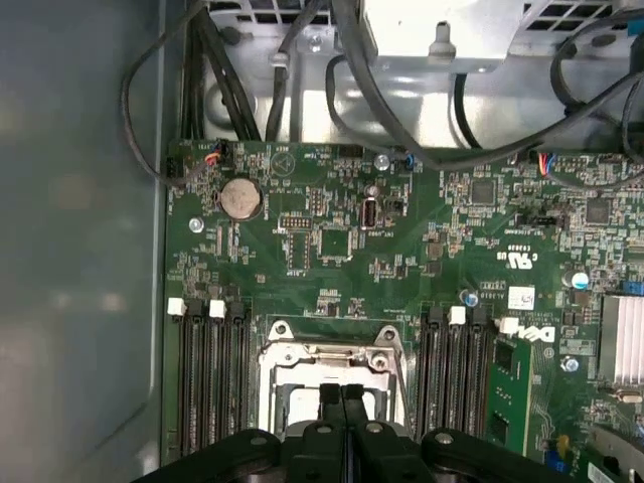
The depth at point <359, 426> is 114 mm.
The z-distance from the camera to point <533, 99> is 212 mm.
As the crow flies, point <533, 99> to point <359, 426> is 194 mm.
The depth at point <162, 190> is 205 mm.
In camera coordinates, point <230, 227> has a depth of 207 mm.
Measured from the camera, point <481, 252> is 203 mm away.
The distance of point <347, 242> from point <162, 190> is about 99 mm.
The distance from the camera to point <347, 242> is 205 mm.
